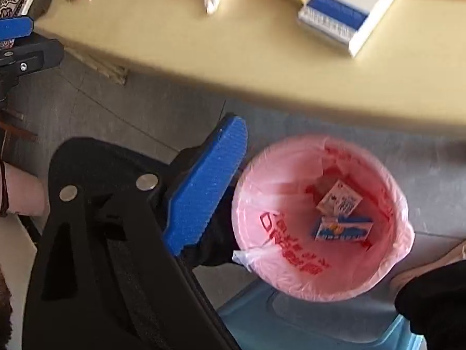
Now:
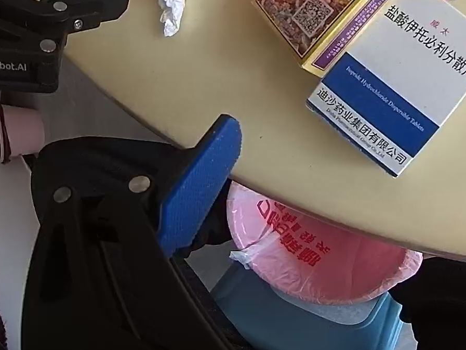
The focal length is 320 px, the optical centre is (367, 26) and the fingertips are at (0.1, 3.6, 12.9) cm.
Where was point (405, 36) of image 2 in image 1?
out of view
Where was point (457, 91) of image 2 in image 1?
out of view
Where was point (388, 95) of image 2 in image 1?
[340, 4]
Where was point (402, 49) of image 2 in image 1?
out of view
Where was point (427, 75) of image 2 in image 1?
out of view
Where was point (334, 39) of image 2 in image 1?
out of view
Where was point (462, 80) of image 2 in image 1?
out of view
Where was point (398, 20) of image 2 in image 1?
out of view
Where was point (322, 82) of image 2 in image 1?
[305, 5]
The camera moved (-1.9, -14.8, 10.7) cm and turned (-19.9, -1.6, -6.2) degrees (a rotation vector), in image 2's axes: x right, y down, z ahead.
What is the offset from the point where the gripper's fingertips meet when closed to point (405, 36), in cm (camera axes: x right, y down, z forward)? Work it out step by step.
In image 1: out of view, so can't triangulate
Depth by eye ≈ 15.4 cm
Right of the camera = (x - centre x) * depth / focal length = (405 - 367) * 15.4 / 320 = 1.8 cm
Down from the camera = (y - centre y) * depth / focal length = (36 - 26) * 15.4 / 320 = 0.5 cm
From the fingertips = (right, down, depth) - fingertips = (1.8, 0.5, 15.4) - (0.1, 3.6, 12.9) = (1.7, -3.1, 2.5) cm
If I closed now, would that point be between the fingertips? no
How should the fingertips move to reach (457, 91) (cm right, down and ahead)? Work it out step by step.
In image 1: out of view, so can't triangulate
Depth by eye ≈ 14.6 cm
Right of the camera ≈ 4.3 cm
Down from the camera ≈ 3.1 cm
From the fingertips = (right, down, depth) - fingertips = (4.3, 3.1, 14.6) - (0.1, 3.6, 12.9) = (4.2, -0.5, 1.7) cm
If I closed now, would that point be between the fingertips? no
